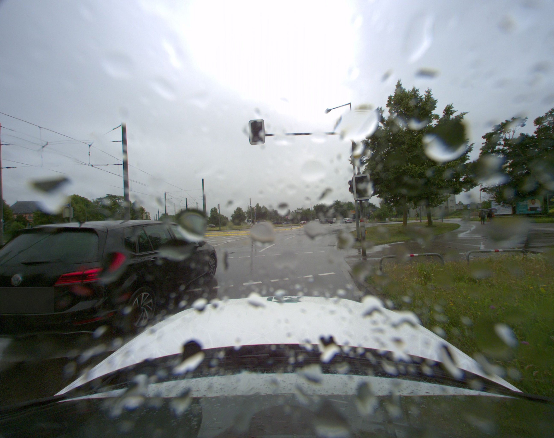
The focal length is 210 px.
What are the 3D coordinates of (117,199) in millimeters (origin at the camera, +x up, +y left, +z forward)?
(6214, 57140, 72638)

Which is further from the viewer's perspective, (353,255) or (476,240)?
(476,240)

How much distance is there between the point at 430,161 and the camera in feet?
48.1

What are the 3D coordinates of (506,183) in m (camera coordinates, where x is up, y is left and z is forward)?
(5.42, -36.40, 33.50)

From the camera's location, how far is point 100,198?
70623 millimetres

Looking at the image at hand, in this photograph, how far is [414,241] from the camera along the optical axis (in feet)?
36.1

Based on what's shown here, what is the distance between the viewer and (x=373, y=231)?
19.8 metres

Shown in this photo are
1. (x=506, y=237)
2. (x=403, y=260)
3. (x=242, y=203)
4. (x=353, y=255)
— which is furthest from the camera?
(x=242, y=203)

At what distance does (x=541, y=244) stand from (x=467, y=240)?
8.84ft

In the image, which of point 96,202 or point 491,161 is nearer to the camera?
point 491,161

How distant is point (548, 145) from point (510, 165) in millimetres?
5240

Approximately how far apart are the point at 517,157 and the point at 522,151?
2537 millimetres

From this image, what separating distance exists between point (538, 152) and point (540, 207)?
808 centimetres

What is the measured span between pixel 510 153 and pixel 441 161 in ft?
119

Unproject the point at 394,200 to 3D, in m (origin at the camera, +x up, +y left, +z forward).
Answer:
(1.93, -13.02, 23.86)

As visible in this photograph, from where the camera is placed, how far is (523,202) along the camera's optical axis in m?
33.0

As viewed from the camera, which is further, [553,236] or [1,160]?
[1,160]

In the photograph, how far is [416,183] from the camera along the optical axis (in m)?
14.0

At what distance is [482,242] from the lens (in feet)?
30.5

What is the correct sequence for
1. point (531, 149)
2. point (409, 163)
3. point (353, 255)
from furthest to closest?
1. point (531, 149)
2. point (409, 163)
3. point (353, 255)

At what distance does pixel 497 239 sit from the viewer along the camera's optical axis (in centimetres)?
1015

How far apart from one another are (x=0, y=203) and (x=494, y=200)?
6276 centimetres

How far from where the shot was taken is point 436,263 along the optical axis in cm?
504
